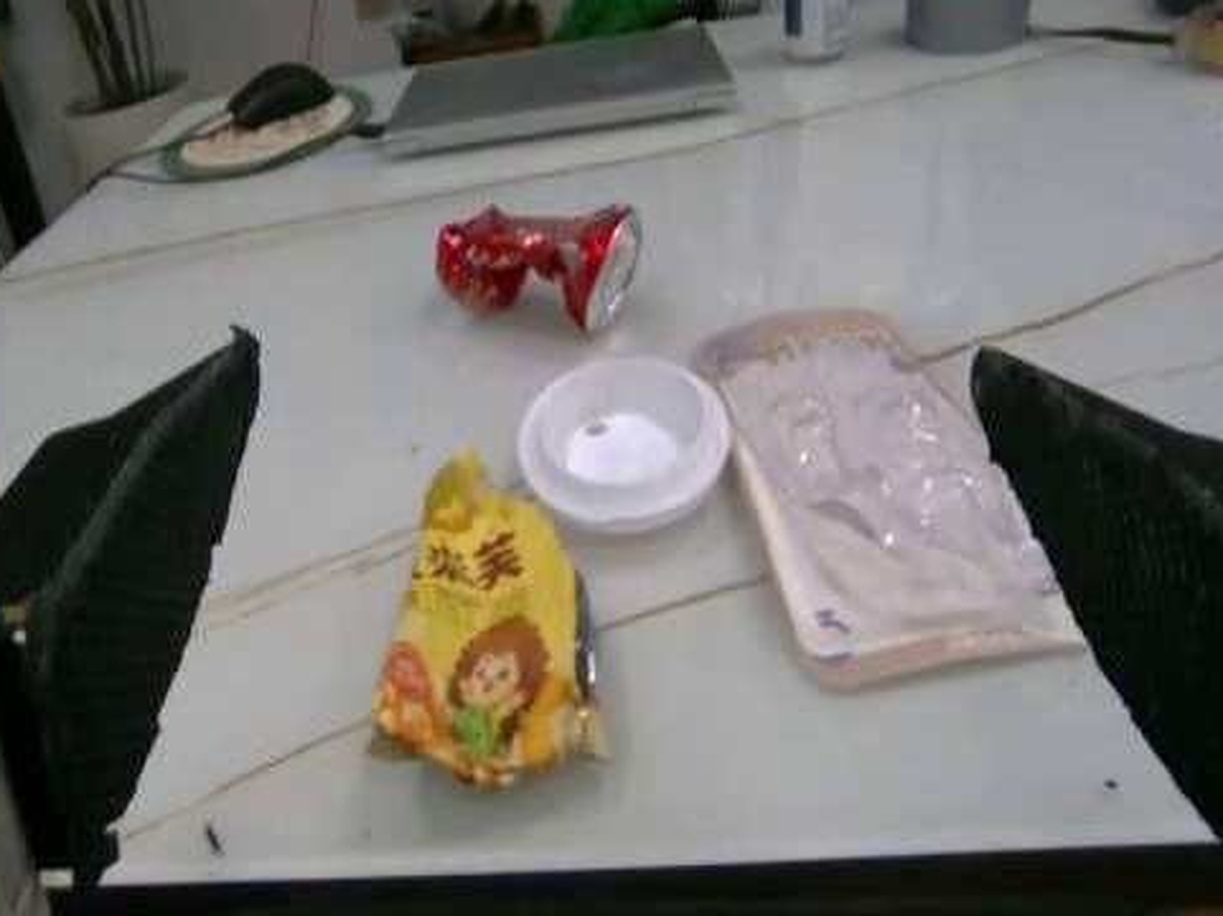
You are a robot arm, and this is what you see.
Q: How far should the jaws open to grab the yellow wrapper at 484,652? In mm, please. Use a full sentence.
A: In reality, the yellow wrapper at 484,652 is 65 millimeters wide.
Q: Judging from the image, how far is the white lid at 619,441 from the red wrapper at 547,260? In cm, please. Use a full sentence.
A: The real-world distance between the white lid at 619,441 and the red wrapper at 547,260 is approximately 10.4 centimeters.
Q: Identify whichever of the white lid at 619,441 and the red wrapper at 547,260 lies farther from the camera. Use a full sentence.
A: In this photo, of the white lid at 619,441 and the red wrapper at 547,260, the more distant one is the red wrapper.
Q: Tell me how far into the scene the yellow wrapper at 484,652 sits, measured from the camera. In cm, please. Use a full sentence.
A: Along the camera's viewing axis, the yellow wrapper at 484,652 is 28.5 centimeters out.
